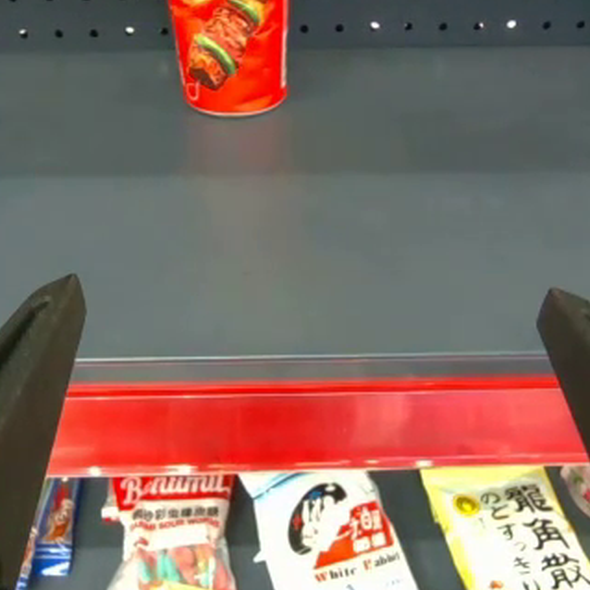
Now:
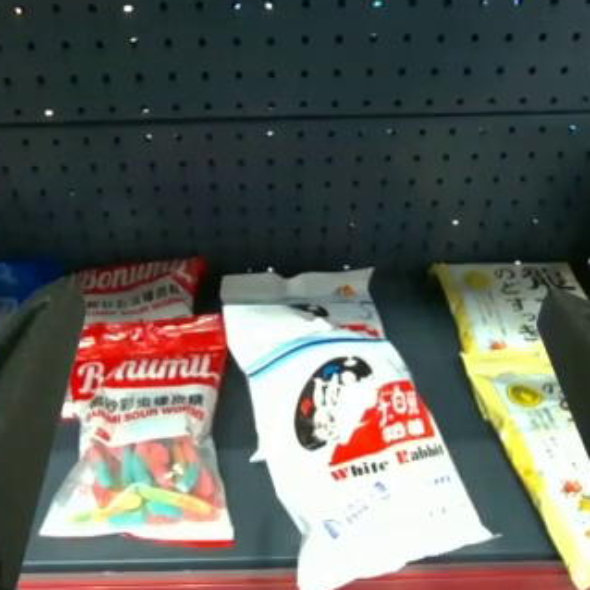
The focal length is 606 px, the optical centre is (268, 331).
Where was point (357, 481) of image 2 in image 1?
[334, 583]
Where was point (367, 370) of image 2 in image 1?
[342, 495]
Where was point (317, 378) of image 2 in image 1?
[305, 500]
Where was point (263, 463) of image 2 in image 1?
[264, 563]
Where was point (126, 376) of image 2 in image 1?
[159, 490]
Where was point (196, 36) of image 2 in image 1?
hidden
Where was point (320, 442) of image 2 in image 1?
[307, 549]
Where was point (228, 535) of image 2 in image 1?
out of view
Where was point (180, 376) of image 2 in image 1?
[200, 490]
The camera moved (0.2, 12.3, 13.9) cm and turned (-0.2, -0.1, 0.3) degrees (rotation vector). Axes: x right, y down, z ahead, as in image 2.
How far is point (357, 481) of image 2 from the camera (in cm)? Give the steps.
In image 1: (334, 583)
Lens distortion: small
Corrected for the turn = (334, 583) rotated by (0.2, 0.1, -0.3) degrees = (336, 580)
Parallax in y = 580 - 481 = 99 px
Pixels from centre = 580 - 331 = 249 px
Depth = (focal length · move down - pixels from centre · move ahead) / parallax = (606 · 12.3 - 249 · 13.9) / 99 = (7453.8 - 3461.1) / 99 = 3992.7 / 99 = 40.3 cm
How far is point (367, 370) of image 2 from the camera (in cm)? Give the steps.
In image 1: (342, 495)
Lens distortion: small
Corrected for the turn = (342, 495) rotated by (0.2, 0.1, -0.3) degrees = (344, 492)
Parallax in y = 492 - 370 = 122 px
Pixels from centre = 492 - 331 = 161 px
Depth = (focal length · move down - pixels from centre · move ahead) / parallax = (606 · 12.3 - 161 · 13.9) / 122 = (7453.8 - 2237.9) / 122 = 5215.9 / 122 = 42.8 cm
